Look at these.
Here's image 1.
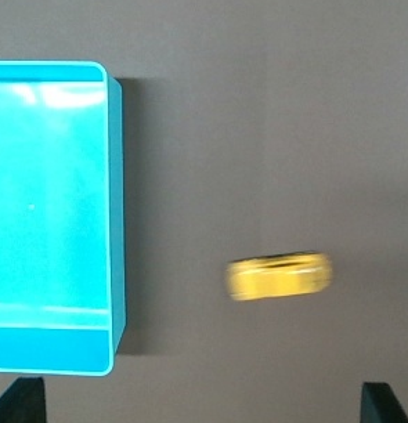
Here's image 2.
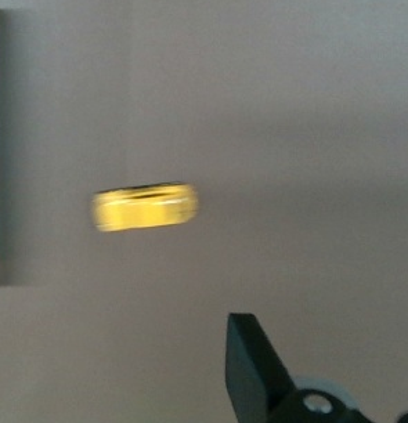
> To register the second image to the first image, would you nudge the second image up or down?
down
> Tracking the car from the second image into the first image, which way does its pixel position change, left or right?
right
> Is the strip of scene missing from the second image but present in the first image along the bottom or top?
top
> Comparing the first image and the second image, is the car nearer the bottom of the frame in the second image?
no
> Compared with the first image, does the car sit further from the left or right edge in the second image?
right
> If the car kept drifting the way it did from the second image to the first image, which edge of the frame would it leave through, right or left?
right
